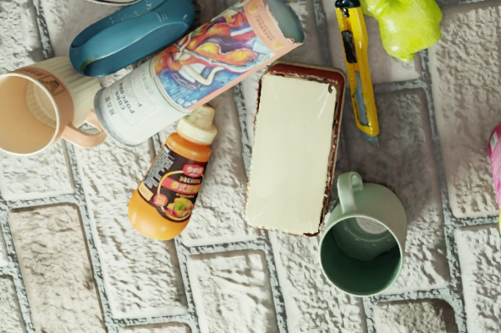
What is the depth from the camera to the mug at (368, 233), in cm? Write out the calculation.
Edges: (357, 172), (357, 296)
Real span across the line of sight ~ 12.4 cm
Span in the image = 296 - 172 = 124 px
Focal length ~ 780 px
Distance = focal length * real span / span in the image = 780 * 12.4 / 124 = 78.0 cm
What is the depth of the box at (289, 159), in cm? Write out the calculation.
Edges: (305, 64), (283, 232)
Real span across the line of sight ~ 17.3 cm
Span in the image = sqrt((305 - 283)**2 + (232 - 64)**2) = 169 px
Distance = focal length * real span / span in the image = 780 * 17.3 / 169 = 79.8 cm
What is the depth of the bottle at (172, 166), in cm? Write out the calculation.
Edges: (207, 103), (152, 238)
Real span across the line of sight ~ 15.4 cm
Span in the image = sqrt((207 - 152)**2 + (238 - 103)**2) = 146 px
Distance = focal length * real span / span in the image = 780 * 15.4 / 146 = 82.3 cm
